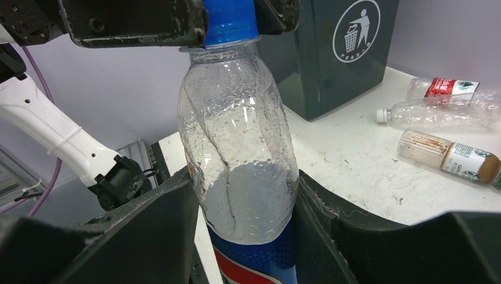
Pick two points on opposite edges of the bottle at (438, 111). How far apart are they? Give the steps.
Physical span ≈ 6.6 cm
Opposite edges: (438, 97), (439, 127)
Span in the image = √((439 - 438)² + (127 - 97)²) = 30 px
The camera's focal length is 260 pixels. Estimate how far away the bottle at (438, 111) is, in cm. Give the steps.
Depth = focal length · physical span / span in the image = 260 · 6.6 / 30 = 57.2 cm
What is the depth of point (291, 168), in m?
0.11
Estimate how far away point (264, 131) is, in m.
0.10
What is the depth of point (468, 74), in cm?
58.1
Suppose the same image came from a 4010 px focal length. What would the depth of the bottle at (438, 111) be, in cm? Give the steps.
Depth = focal length · physical span / span in the image = 4010 · 6.6 / 30 = 882.2 cm
